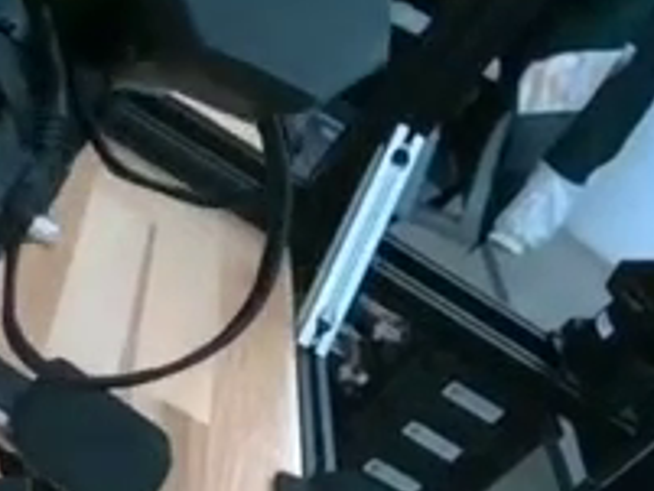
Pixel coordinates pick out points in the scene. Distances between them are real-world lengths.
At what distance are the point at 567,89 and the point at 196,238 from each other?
171.8 cm

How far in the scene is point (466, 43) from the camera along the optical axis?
65.4cm

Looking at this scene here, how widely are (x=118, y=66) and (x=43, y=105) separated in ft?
0.090

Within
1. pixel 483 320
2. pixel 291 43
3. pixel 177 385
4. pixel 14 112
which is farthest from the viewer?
pixel 483 320

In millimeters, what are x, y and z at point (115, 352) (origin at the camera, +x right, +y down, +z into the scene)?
(-99, 50, 487)

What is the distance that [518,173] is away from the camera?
2.335 metres

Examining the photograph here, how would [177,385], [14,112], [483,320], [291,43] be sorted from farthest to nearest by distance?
[483,320] → [177,385] → [14,112] → [291,43]

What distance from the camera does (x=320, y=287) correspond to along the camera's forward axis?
25.31 inches

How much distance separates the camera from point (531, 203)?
7.763 ft

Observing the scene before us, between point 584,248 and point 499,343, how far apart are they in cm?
327.4

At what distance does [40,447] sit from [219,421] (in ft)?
0.887

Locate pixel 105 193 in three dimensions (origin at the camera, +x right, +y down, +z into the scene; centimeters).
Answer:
(-12.9, -3.1, 60.7)

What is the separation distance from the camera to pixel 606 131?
7.531 ft

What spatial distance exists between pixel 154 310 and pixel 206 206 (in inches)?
5.40

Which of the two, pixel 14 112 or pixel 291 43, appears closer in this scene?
pixel 291 43

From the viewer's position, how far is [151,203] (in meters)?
0.637

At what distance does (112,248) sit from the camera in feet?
1.850

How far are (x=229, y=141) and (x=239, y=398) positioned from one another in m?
0.250

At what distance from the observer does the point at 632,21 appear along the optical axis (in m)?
2.237

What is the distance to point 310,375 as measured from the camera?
59.7 cm

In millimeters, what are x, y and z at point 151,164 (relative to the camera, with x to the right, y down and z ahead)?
(-114, -53, 678)
